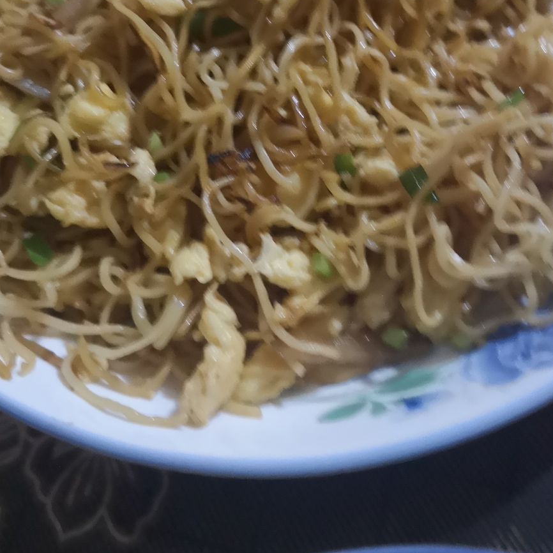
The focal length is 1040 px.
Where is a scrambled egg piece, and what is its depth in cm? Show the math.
Position in the image: (214, 362)
Edge pixels: (200, 425), (225, 300)
Size in the image = √((225 − 200)² + (425 − 300)²) = 127 px
Physical size ≈ 3.9 cm
Distance = focal length × physical size ÷ size in the image = 1040 × 3.9 ÷ 127 = 31.9 cm
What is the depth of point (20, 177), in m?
0.35
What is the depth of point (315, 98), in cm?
34.9
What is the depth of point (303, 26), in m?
0.36
